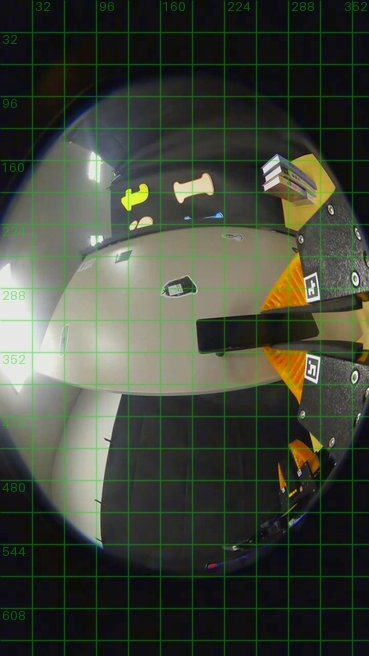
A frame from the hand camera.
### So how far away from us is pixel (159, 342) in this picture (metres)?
0.155

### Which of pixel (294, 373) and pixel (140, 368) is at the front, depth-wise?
pixel (294, 373)

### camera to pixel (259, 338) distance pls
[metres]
0.126

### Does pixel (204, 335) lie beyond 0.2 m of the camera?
No.

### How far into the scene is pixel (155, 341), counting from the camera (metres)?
0.155

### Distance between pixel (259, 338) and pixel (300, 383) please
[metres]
0.058

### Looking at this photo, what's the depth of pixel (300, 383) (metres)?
0.076

